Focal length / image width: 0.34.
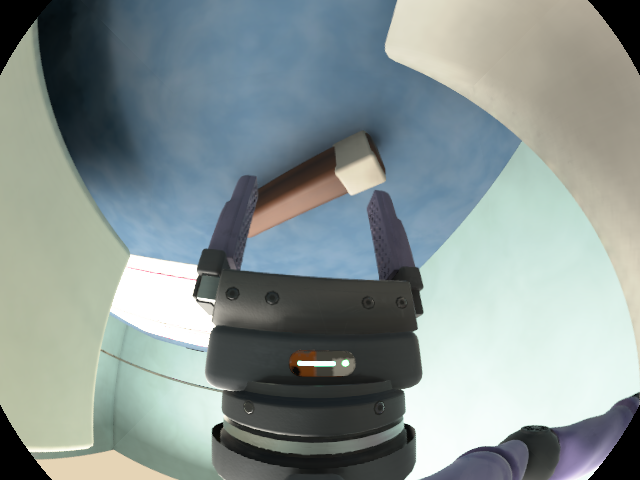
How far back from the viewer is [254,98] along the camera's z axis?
0.427 feet

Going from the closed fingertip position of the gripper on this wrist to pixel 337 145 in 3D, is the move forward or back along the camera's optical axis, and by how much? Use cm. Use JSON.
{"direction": "forward", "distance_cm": 3.0}

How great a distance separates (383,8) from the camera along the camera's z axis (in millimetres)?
75

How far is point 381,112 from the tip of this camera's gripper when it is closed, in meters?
0.09

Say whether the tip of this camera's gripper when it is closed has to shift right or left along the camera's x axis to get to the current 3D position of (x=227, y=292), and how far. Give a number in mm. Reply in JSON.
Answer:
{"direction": "left", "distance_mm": 27}

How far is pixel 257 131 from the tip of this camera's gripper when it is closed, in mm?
78

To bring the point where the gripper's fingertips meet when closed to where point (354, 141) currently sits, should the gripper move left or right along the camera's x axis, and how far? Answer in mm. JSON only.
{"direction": "right", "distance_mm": 28}

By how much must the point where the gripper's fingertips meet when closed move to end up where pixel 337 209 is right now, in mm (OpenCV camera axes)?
(21, -3, 98)

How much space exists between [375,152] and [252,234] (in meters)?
0.13

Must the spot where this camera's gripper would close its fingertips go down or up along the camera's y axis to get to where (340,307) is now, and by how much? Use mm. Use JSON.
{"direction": "down", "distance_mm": 50}

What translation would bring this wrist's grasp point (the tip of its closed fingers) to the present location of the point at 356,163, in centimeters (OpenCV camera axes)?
(2.6, -2.1, 0.6)

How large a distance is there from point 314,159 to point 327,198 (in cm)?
3.5

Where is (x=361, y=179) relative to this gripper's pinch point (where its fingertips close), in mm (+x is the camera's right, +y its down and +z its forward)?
(31, -13, 15)

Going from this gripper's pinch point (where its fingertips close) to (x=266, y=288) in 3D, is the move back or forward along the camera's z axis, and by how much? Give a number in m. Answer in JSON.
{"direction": "back", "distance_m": 0.060}

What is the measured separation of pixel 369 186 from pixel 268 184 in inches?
3.58

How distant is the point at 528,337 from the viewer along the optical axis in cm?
50.8

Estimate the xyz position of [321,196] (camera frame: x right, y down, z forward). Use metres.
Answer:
(0.001, -0.032, 0.157)

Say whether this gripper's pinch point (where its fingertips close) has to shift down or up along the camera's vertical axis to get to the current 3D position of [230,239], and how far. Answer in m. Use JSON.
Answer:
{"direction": "down", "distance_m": 0.028}

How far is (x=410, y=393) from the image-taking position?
121.0 cm

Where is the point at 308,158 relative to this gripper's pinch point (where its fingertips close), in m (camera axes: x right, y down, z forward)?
(-0.007, -0.041, 0.048)
